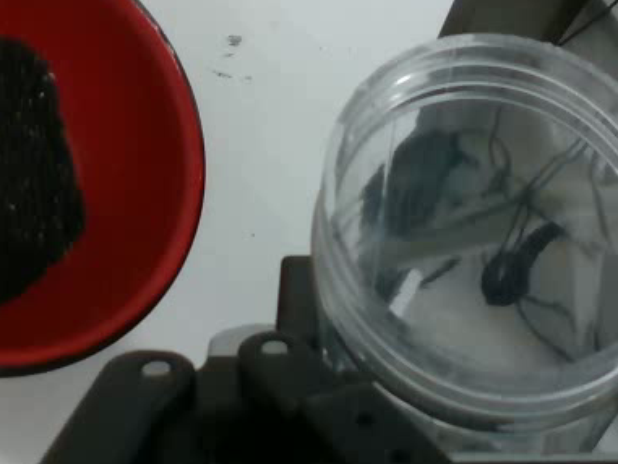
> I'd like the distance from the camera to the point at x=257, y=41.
47.3 centimeters
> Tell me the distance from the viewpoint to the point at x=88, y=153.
38.5 centimeters
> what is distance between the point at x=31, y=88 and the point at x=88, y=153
3.3 centimeters
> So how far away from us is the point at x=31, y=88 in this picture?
37.3 centimeters
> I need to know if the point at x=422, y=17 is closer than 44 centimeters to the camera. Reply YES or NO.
NO
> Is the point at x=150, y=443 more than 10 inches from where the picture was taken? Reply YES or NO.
NO
